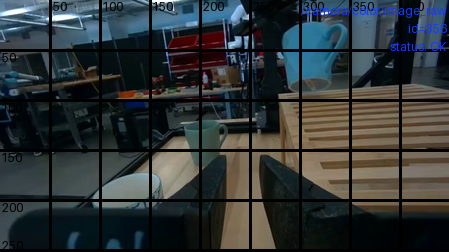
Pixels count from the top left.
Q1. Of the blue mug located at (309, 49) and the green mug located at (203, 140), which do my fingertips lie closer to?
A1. blue mug

